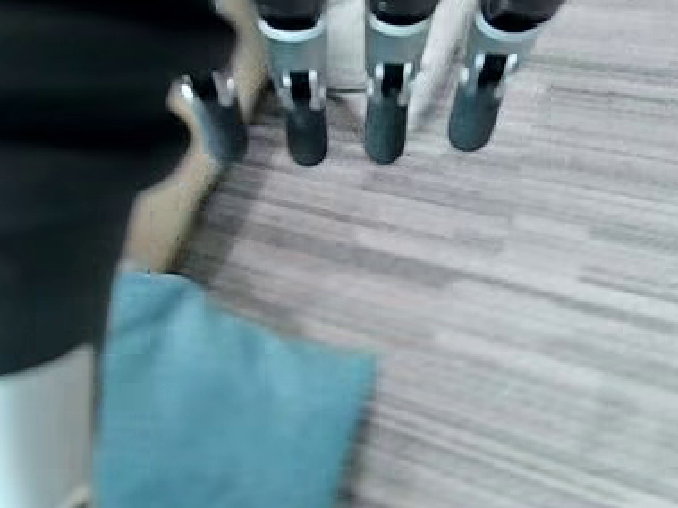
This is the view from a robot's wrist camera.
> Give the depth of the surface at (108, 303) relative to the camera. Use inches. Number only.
2.7
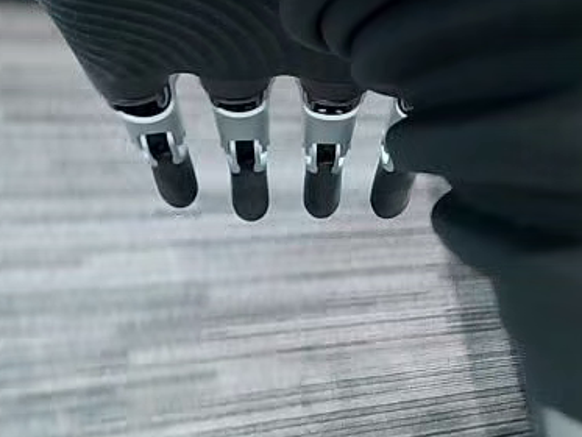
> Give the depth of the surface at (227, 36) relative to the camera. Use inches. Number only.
3.8
